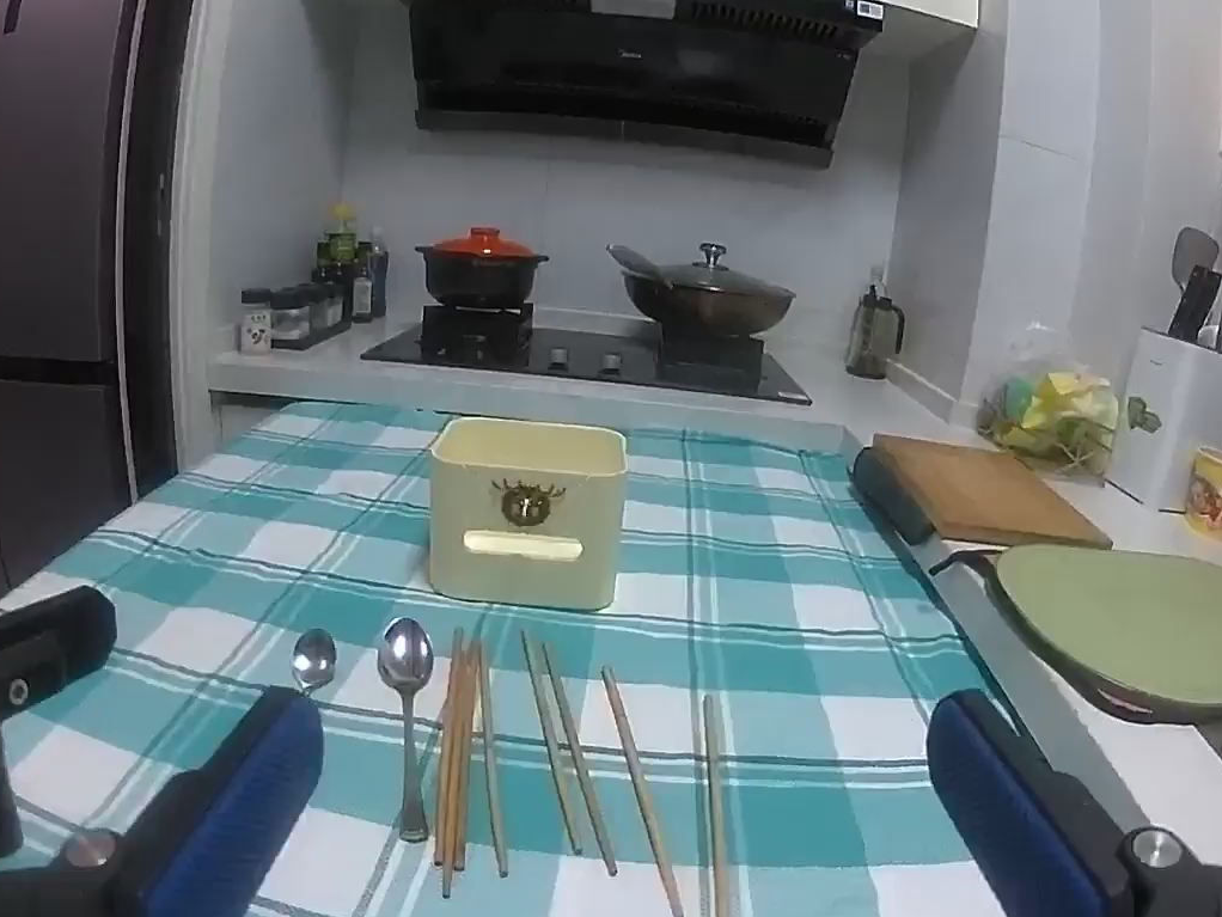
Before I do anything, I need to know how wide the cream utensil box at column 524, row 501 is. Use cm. roughly 15.4 cm
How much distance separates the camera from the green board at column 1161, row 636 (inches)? Its depth is about 19.1 in.
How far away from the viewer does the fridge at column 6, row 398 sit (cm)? 104.0 cm.
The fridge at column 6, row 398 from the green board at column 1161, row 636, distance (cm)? Approximately 174.8 cm.
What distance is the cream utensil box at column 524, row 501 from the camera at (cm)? 57.8 cm, roughly.
